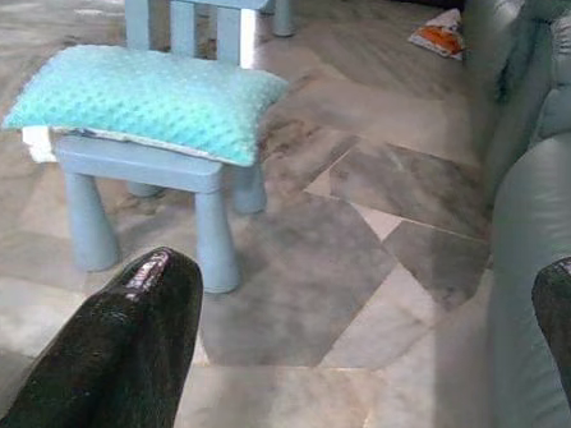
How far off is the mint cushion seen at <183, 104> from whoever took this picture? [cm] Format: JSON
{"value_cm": 81.2}
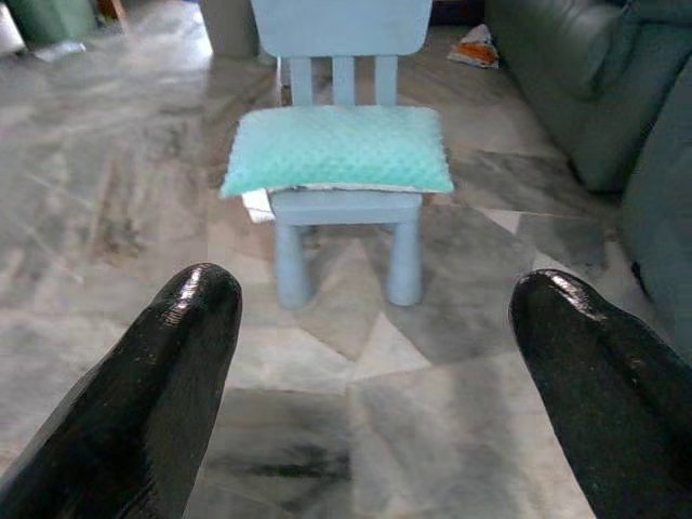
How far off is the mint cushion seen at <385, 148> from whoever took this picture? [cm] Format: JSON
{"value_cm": 78.1}
